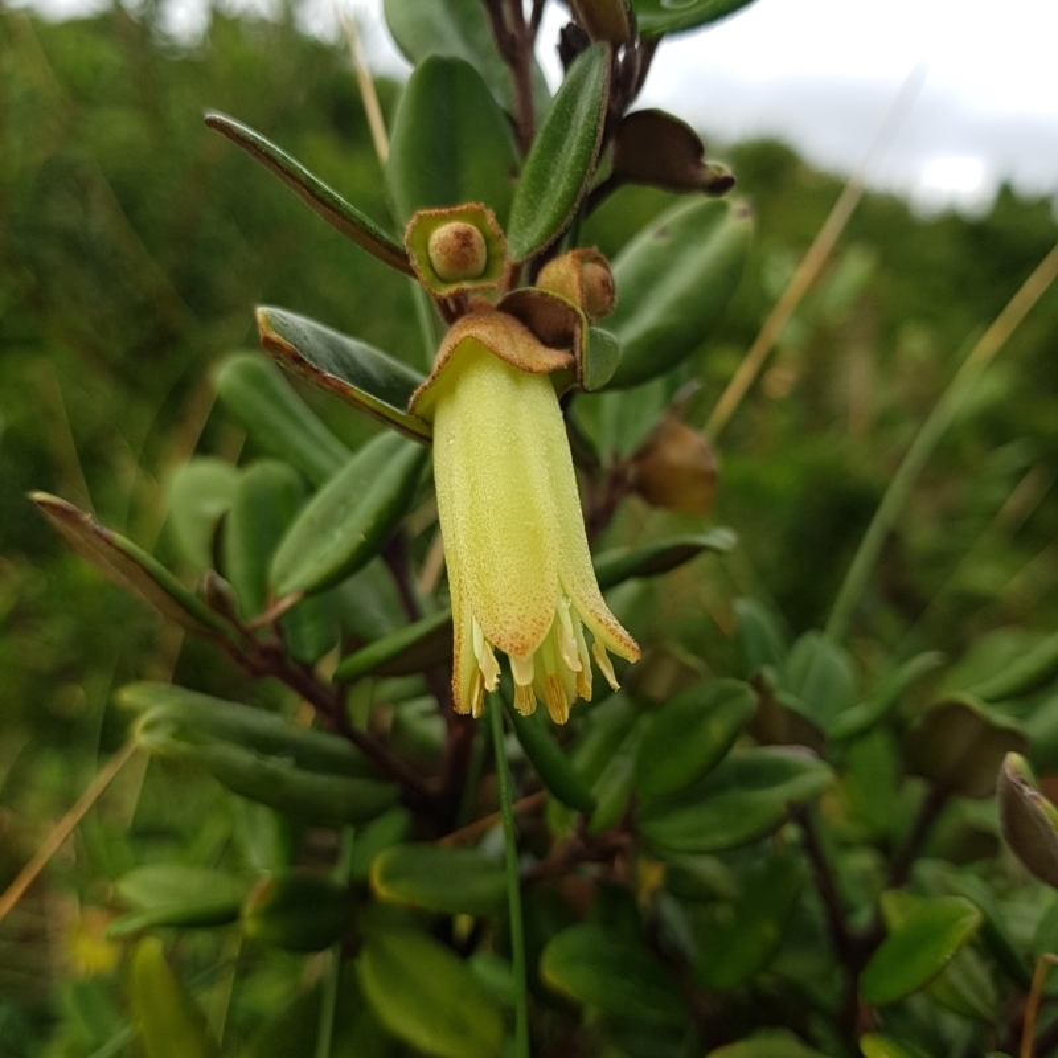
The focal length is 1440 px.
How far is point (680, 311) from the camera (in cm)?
14.5
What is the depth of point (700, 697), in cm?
13.9
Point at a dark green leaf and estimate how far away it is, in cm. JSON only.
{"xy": [247, 728], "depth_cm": 13.7}
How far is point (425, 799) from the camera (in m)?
0.152
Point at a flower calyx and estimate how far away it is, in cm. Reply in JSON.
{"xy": [456, 250], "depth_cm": 11.3}
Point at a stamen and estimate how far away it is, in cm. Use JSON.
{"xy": [583, 661], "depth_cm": 11.0}
